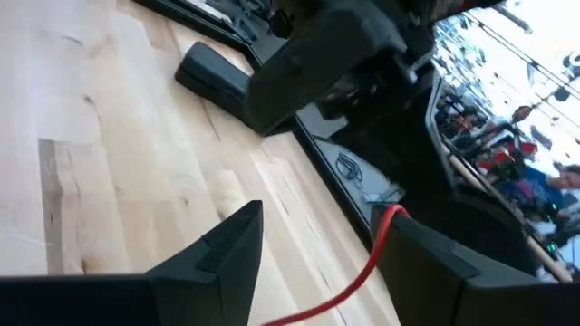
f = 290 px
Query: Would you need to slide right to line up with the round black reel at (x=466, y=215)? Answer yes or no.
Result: Yes
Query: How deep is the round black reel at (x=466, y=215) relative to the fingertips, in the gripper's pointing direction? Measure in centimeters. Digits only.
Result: 3.0
